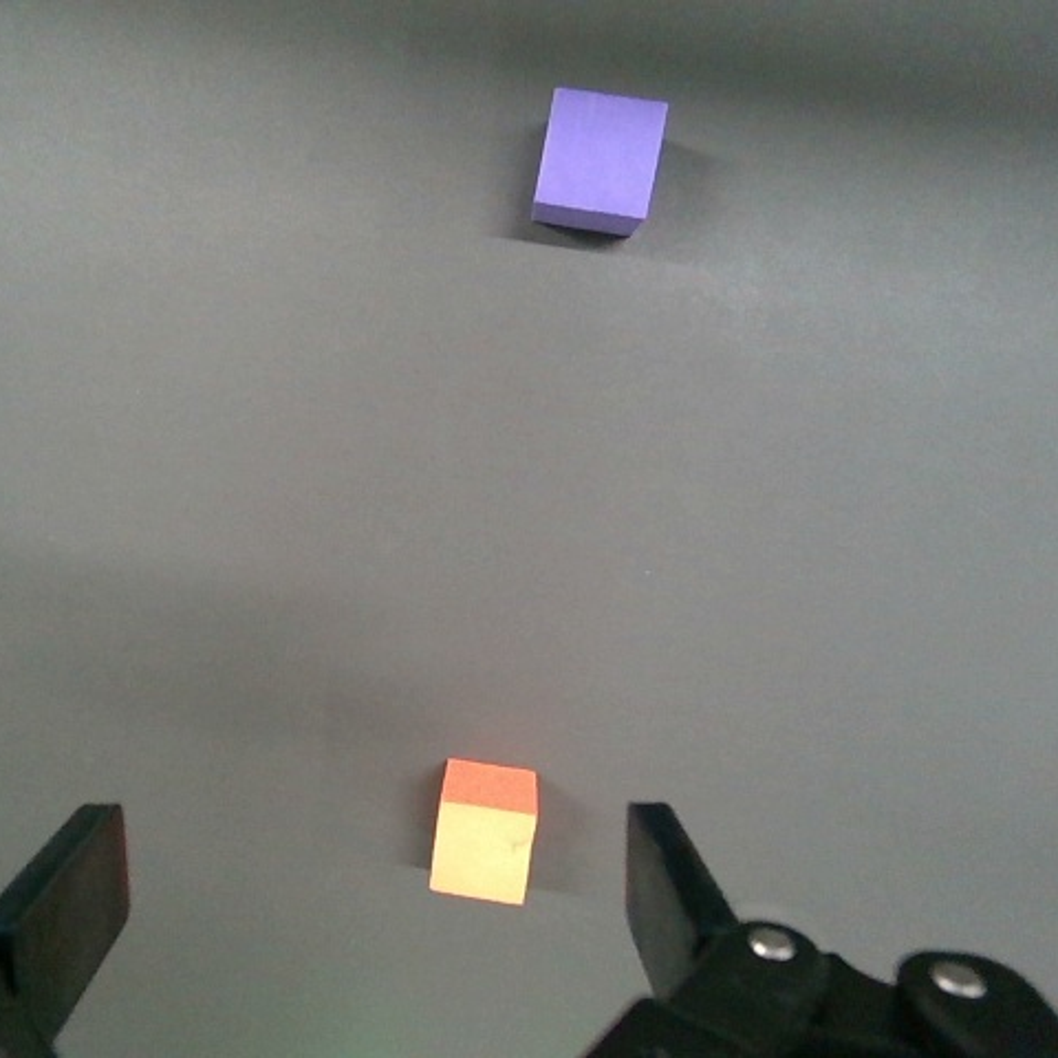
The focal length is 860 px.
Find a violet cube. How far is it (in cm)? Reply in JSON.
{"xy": [602, 144], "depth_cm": 45.0}
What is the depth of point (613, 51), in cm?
49.5
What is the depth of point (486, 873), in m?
0.524
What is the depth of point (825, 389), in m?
0.511
